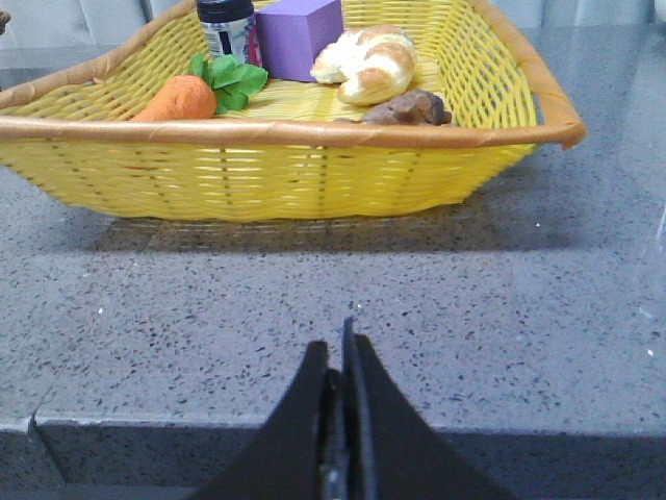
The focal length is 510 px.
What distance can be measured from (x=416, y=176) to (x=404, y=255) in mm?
42

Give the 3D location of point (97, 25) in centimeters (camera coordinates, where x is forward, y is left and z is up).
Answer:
(70.8, 31.8, 29.1)

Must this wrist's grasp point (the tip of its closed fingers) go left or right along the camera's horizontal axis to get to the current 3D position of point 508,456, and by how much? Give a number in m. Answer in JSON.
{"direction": "right", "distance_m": 0.058}

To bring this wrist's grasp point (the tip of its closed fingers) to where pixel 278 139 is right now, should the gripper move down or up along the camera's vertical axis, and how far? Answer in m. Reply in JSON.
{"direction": "up", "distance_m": 0.074}

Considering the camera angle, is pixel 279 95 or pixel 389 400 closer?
pixel 389 400

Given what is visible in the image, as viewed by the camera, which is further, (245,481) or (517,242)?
(517,242)

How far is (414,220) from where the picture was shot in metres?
0.283

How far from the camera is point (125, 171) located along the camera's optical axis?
0.241m

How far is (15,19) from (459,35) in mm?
620

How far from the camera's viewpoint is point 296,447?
0.239 ft

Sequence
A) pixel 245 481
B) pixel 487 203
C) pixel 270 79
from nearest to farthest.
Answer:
pixel 245 481 → pixel 487 203 → pixel 270 79

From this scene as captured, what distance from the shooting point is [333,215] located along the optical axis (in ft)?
0.873

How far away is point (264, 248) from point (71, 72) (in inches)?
7.70

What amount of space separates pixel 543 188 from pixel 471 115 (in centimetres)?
6.7

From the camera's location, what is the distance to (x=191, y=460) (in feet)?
0.618

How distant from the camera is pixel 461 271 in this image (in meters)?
0.243

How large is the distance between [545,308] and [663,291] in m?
0.054

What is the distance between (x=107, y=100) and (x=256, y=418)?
10.66 inches

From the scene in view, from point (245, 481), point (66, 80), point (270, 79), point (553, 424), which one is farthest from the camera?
point (270, 79)

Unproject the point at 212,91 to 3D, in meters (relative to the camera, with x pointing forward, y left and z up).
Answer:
(0.419, 0.095, 0.120)

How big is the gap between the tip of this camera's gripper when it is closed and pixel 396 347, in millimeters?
91

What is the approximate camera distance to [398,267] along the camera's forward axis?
248 mm

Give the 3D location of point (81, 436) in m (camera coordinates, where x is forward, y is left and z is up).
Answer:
(0.185, 0.089, -0.071)

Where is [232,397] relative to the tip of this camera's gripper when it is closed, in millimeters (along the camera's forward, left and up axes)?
(71, 38, -26)

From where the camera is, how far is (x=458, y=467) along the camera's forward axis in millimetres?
67

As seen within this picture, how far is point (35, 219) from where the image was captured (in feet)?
1.004

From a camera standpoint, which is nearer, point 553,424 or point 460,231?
point 553,424
